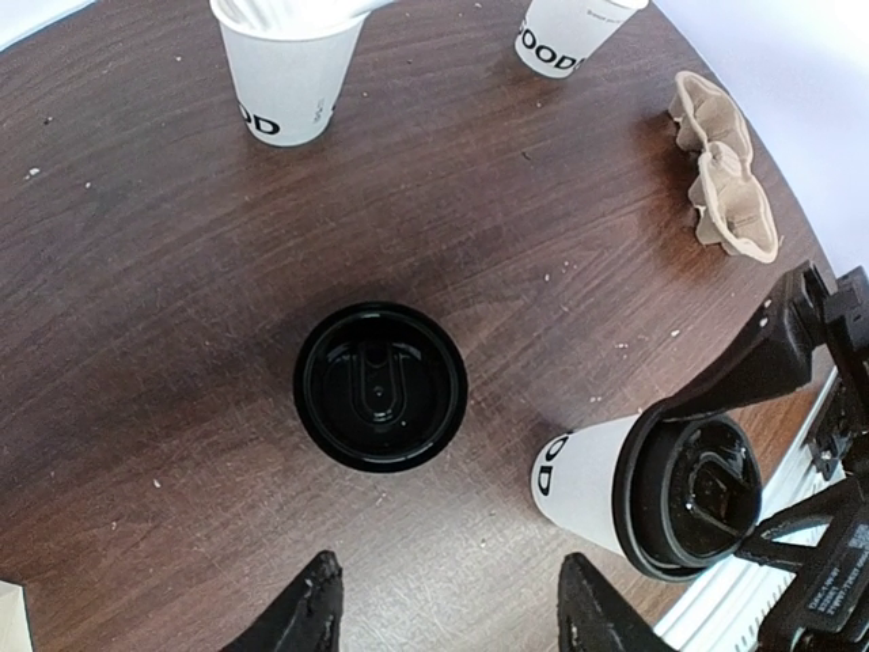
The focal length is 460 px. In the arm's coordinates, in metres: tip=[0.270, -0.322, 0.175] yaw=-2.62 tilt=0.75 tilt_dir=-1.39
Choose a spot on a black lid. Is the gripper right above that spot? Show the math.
Black lid: at (382, 379)
Spot straight below the gripper: (365, 506)
Error right in the picture ≈ 0.005 m
Error up in the picture ≈ 0.070 m
Picture right, in the arm's axes = (cos(yaw), sin(yaw)) = (cos(-2.62), sin(-2.62)) = (-0.867, -0.498)
Picture up, in the arm's axes = (-sin(yaw), cos(yaw)) = (0.498, -0.867)
Move = error right × picture right + error up × picture up = 0.005 × (-0.867, -0.498) + 0.070 × (0.498, -0.867) = (0.031, -0.063) m
Target = tip + move = (0.270, -0.322) + (0.031, -0.063) = (0.301, -0.385) m
Length of the move = √(0.031² + (-0.063)²) = 0.070 m
Lined up (within 0.02 m)? 0.070 ≥ 0.02, so no
